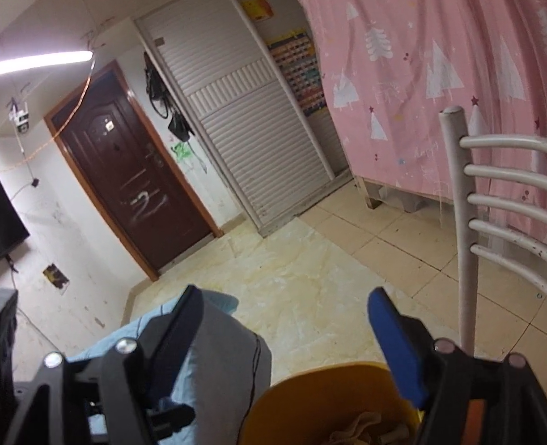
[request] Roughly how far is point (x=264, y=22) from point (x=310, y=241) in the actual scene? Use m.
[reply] 1.73
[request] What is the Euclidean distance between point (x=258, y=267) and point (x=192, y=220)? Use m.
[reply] 1.08
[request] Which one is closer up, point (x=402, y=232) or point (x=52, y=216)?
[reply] point (x=402, y=232)
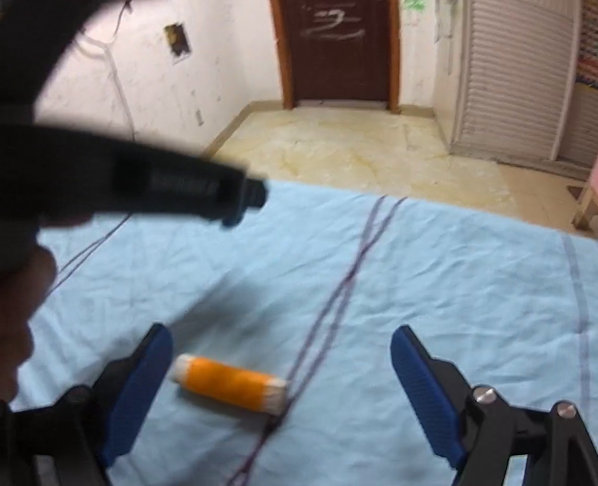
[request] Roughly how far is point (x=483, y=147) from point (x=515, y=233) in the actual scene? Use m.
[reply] 1.85
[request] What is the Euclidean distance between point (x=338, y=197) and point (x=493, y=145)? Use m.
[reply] 1.90
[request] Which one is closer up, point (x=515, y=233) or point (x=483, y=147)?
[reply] point (x=515, y=233)
